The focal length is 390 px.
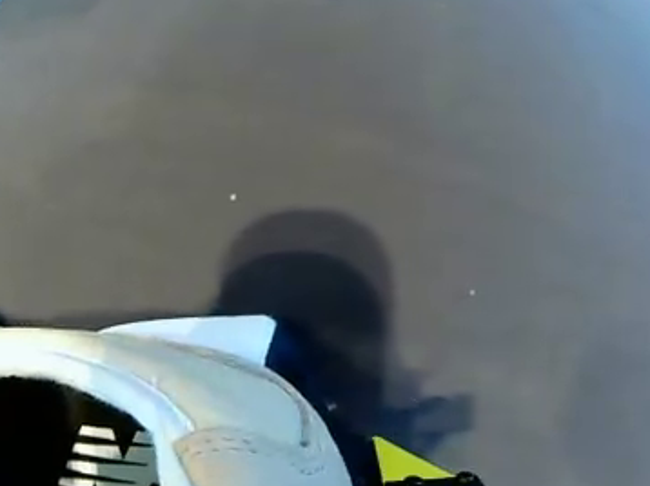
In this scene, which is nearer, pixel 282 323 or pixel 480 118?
pixel 282 323

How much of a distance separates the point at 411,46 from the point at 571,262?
0.140m

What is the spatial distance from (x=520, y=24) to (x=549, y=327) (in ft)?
0.639

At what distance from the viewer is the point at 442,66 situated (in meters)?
0.184

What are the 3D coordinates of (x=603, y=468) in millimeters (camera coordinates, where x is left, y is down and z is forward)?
(-154, 119, 142)

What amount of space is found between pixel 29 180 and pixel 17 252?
38mm

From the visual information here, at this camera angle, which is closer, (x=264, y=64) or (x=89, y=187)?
(x=89, y=187)

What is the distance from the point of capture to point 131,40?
0.575 ft

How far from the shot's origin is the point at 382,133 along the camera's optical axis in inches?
6.72

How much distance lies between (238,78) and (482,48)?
137mm

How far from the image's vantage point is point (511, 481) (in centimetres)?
13.8

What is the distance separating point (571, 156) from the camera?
180mm

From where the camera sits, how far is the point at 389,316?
0.152 m

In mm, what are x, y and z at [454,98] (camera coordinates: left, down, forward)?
(-65, -76, 180)

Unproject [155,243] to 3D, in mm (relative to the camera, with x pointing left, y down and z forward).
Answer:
(71, -1, 151)

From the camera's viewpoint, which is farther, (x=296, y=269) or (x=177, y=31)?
(x=177, y=31)

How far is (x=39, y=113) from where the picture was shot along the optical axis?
0.531 feet

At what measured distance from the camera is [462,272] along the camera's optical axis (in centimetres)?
15.9

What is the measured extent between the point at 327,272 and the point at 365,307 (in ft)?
0.068

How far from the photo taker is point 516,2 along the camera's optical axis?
208 millimetres

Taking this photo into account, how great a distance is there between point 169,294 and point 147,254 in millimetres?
20
